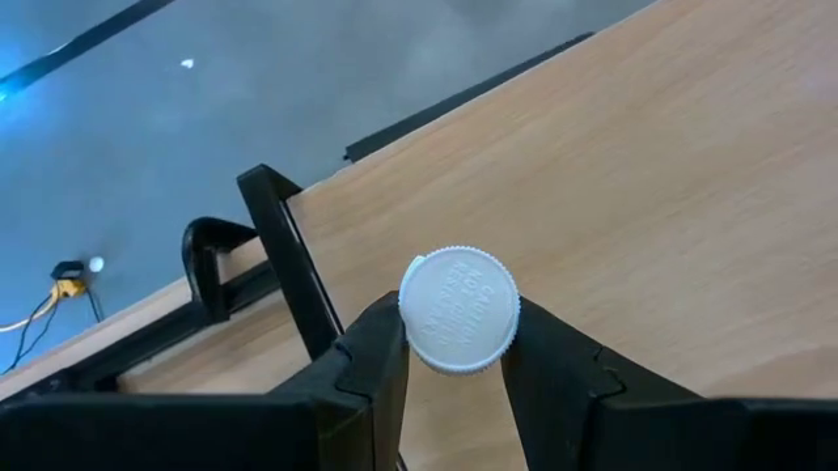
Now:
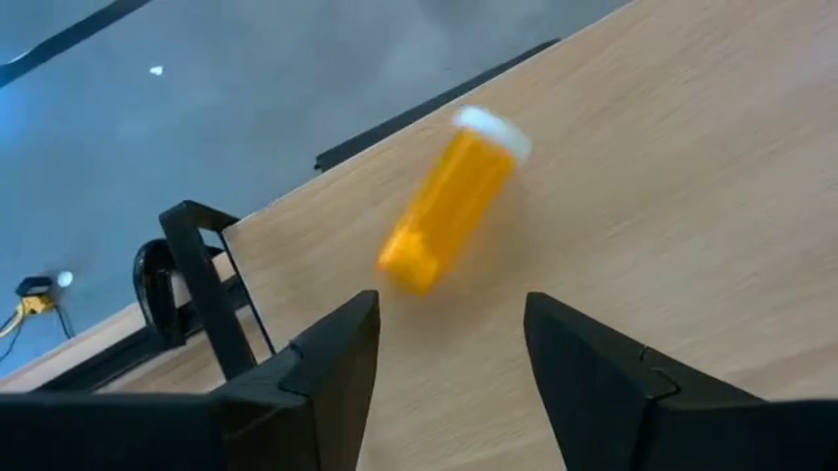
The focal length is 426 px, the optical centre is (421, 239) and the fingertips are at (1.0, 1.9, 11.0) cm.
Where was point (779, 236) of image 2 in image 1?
out of view
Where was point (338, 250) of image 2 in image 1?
[401, 220]
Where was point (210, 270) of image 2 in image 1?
[284, 233]
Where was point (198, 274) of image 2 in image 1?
[276, 235]
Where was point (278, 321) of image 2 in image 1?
[340, 289]
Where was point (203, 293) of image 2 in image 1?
[278, 255]
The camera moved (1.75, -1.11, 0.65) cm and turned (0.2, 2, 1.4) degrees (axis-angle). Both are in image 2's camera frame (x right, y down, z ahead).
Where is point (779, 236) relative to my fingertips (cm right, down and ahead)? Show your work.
Same point in image 1: out of view, so can't triangulate
Estimated depth ≈ 14.8 cm
Right of the camera ≈ 12.6 cm
Down from the camera ≈ -0.1 cm
From the fingertips = (right, down, depth) - fingertips = (12.6, -0.1, 14.8) - (1.0, 1.9, 11.0) = (11.6, -2.0, 3.8) cm
Between the fingers? no
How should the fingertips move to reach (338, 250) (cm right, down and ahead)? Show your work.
Same point in image 1: (401, 220)
Lens distortion: small
Without the rotation = (401, 220) rotated by (-0.2, -2, -1.4) degrees = (386, 222)
Shift in x = 386 - 338 = 48 px
Pixels from centre = 386 - 421 = -35 px
Depth = (focal length · move right - pixels from centre · move ahead) / shift = (426 · 1.75 - (-35) · 0.65) / 48 = (745.5 - (-22.75)) / 48 = 768.25 / 48 = 16.0 cm
Right of the camera = (x - centre x) · depth / focal length = (338 - 421) · 16.0 / 426 = -3.1 cm
Down from the camera = (y - centre y) · depth / focal length = (250 - 239) · 16.0 / 426 = 0.4 cm
From the fingertips = (right, down, depth) - fingertips = (-3.1, 0.4, 16.0) - (1.0, 1.9, 11.0) = (-4.1, -1.5, 5.0) cm
Between the fingers? no
